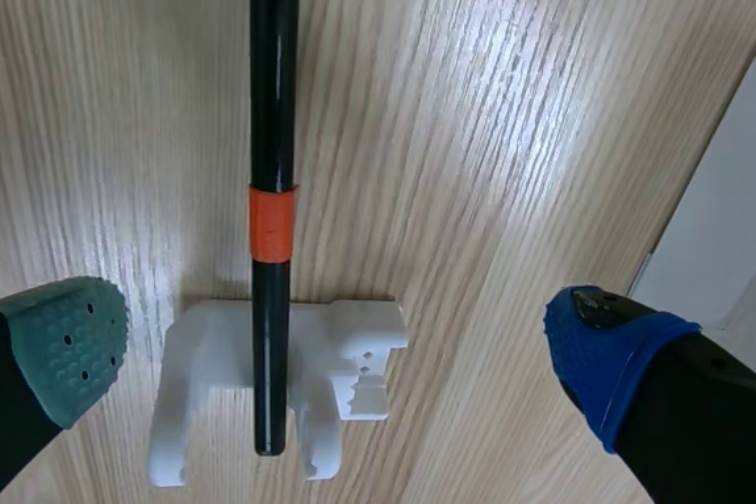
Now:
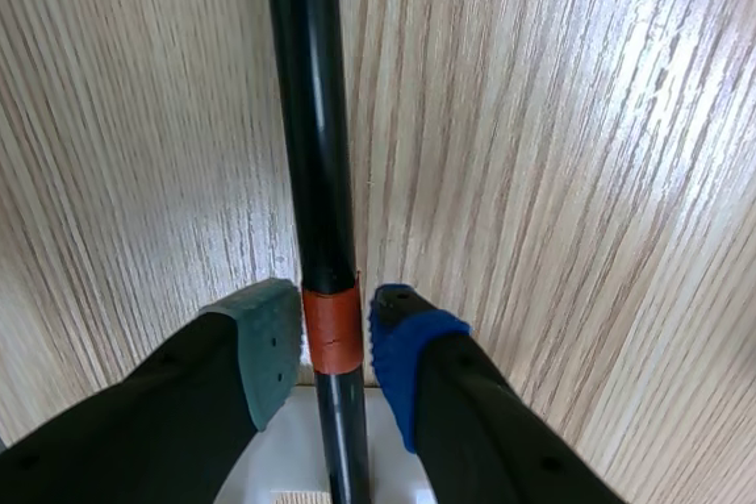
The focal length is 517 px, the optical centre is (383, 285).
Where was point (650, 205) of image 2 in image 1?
[508, 157]
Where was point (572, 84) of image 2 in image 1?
[458, 59]
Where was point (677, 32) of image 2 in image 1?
[526, 31]
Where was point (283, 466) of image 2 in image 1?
[220, 364]
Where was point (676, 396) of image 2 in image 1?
[526, 313]
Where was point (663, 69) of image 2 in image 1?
[517, 55]
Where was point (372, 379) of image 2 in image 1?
[295, 294]
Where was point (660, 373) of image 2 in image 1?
[515, 293]
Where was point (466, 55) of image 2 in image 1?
[386, 29]
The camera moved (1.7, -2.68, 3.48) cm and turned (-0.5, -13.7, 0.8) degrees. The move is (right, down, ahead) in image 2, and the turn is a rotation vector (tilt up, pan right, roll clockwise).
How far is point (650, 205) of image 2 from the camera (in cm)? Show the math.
In image 1: (508, 157)
Lens distortion: small
Corrected for the turn = (508, 157) rotated by (0.5, 13.7, -0.8) degrees = (648, 137)
Parallax in y = 137 - 205 = -68 px
Pixels from centre = 137 - 285 = -148 px
Depth = (focal length * move down - pixels from centre * move ahead) / parallax = (517 * (-2.68) - (-148) * 3.48) / (-68) = (-1385.56 - (-515.04)) / (-68) = -870.52 / (-68) = 12.8 cm
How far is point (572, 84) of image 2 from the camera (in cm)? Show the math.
In image 1: (458, 59)
Lens distortion: small
Corrected for the turn = (458, 59) rotated by (0.5, 13.7, -0.8) degrees = (588, 36)
Parallax in y = 36 - 84 = -48 px
Pixels from centre = 36 - 285 = -249 px
Depth = (focal length * move down - pixels from centre * move ahead) / parallax = (517 * (-2.68) - (-249) * 3.48) / (-48) = (-1385.56 - (-866.52)) / (-48) = -519.04 / (-48) = 10.8 cm
